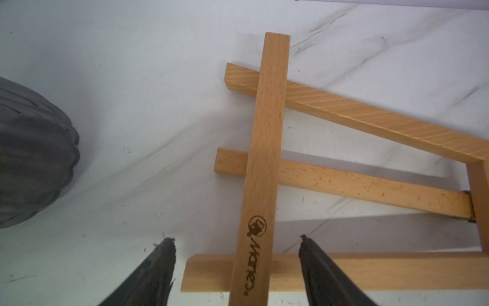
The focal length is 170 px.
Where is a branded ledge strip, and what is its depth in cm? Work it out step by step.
Pixel: (260, 159)
Edges: (246, 168), (278, 172)
Apparent size = √((278 − 246)² + (172 − 168)²) = 32 px
Actual size ≈ 2.1 cm
Depth = focal length × actual size ÷ apparent size = 170 × 2.1 ÷ 32 = 11.2 cm
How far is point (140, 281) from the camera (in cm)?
6.5
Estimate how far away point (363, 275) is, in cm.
11.7
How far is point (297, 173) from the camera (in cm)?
14.4
